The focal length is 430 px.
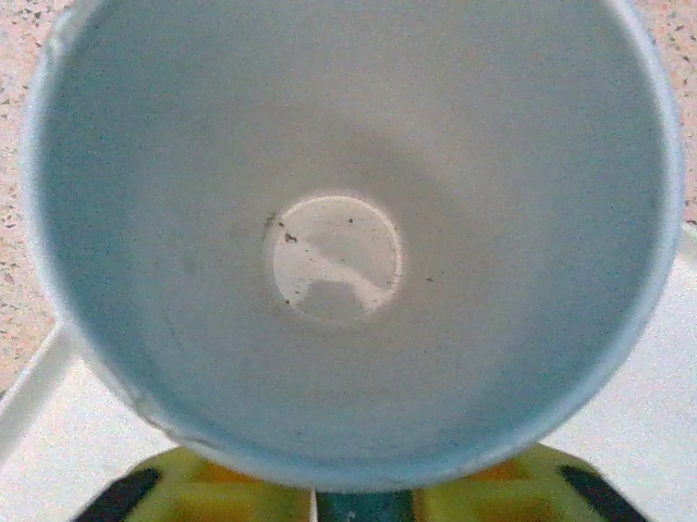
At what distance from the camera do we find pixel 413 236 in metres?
0.14

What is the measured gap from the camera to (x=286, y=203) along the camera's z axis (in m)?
0.15

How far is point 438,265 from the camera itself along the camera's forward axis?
4.72 inches

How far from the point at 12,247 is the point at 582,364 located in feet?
0.62

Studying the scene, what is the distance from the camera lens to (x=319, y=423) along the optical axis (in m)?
0.07

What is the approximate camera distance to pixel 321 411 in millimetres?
72

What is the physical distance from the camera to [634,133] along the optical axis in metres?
0.06

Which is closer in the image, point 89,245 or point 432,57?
point 89,245

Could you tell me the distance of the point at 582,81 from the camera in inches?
2.62

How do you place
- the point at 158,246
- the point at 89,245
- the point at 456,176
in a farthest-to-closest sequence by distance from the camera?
the point at 456,176
the point at 158,246
the point at 89,245

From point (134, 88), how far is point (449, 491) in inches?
3.03

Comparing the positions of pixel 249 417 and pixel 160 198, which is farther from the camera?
pixel 160 198

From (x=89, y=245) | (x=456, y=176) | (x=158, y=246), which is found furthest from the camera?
(x=456, y=176)

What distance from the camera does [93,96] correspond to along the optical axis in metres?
0.06

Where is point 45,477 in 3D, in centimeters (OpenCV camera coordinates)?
(-10.4, 7.3, 14.4)

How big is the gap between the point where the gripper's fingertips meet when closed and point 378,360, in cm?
1.7

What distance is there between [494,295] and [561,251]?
19 mm

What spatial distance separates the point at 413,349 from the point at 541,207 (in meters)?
0.04

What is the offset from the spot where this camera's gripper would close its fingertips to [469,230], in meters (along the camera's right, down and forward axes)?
(0.028, -0.043, 0.012)

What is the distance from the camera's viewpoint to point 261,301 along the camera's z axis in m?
0.13

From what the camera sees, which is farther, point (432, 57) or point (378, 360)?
point (378, 360)

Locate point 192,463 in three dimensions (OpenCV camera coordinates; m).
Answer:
(-0.024, 0.030, 0.065)

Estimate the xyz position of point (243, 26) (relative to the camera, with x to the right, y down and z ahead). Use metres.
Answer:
(-0.019, -0.042, 0.075)

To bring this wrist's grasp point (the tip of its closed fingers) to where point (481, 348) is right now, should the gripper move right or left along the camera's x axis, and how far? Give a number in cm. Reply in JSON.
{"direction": "right", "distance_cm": 2.3}

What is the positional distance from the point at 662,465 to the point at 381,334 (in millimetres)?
112

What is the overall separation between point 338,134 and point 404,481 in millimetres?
91

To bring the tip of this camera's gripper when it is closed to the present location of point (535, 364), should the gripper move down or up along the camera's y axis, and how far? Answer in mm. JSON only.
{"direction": "up", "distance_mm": 20}
